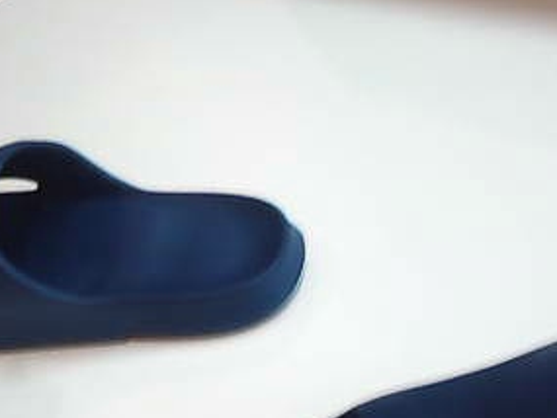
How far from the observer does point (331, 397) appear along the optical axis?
0.405 meters

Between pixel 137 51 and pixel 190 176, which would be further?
pixel 137 51

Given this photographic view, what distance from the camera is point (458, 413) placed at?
1.047ft

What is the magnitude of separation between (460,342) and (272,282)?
0.096 meters

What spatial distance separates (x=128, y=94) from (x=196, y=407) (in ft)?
0.977

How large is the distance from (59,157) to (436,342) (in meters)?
0.235

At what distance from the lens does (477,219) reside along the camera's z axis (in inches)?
18.76

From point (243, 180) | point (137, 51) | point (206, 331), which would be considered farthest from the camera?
point (137, 51)

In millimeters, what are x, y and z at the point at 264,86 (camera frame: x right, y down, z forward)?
(-10, -83, 618)

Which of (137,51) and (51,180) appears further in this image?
(137,51)

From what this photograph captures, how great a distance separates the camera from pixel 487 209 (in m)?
0.480

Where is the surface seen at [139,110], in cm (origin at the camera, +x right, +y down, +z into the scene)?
(-9.7, -6.8, 62.7)

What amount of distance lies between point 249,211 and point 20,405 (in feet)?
0.509

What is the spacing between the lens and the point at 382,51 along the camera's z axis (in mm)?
621

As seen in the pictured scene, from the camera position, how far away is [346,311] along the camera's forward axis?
1.457ft

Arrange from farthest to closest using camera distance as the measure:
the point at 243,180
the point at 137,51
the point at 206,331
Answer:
the point at 137,51 > the point at 243,180 > the point at 206,331

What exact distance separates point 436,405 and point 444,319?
0.337 feet

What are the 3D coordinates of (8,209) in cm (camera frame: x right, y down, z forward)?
(-15.7, 0.1, 51.6)

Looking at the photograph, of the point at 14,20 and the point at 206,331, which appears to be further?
the point at 14,20

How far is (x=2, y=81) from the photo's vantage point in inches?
27.54

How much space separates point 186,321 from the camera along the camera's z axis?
0.446 m

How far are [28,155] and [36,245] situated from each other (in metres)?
0.050

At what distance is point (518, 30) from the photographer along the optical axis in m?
0.606
